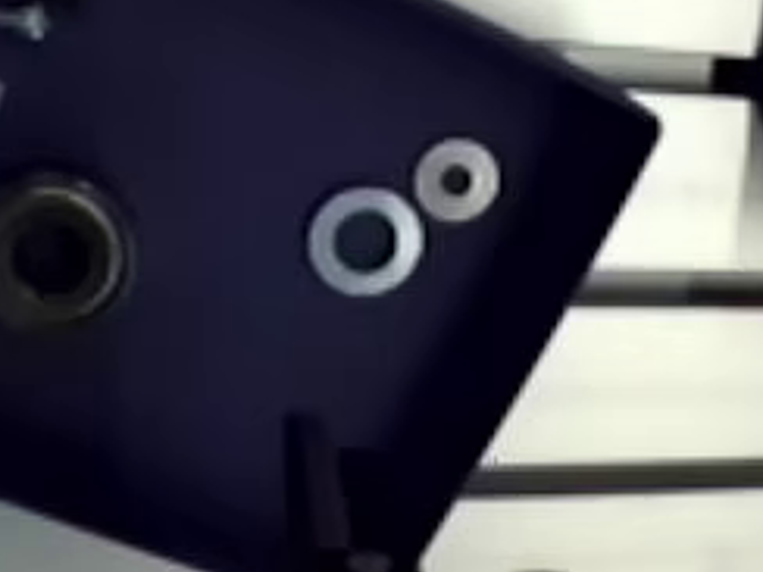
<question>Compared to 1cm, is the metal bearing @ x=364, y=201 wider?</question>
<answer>yes</answer>
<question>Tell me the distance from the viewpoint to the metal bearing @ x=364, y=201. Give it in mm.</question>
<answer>approx. 241mm</answer>
